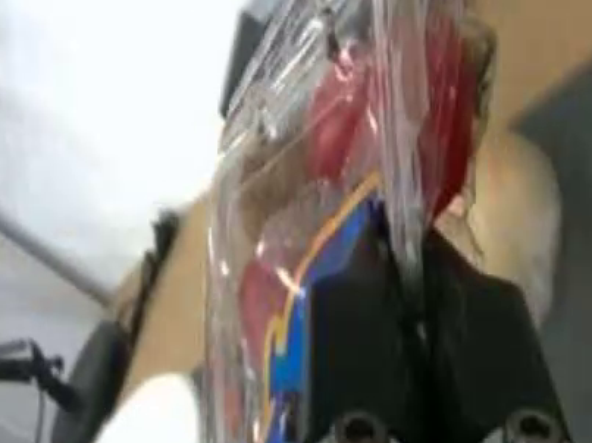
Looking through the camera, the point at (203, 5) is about 29.9 in away.
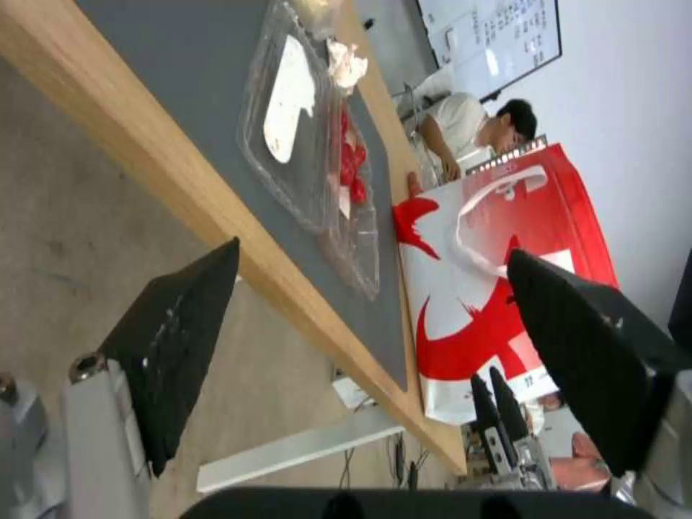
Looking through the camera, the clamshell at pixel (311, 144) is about 14.7 in away.
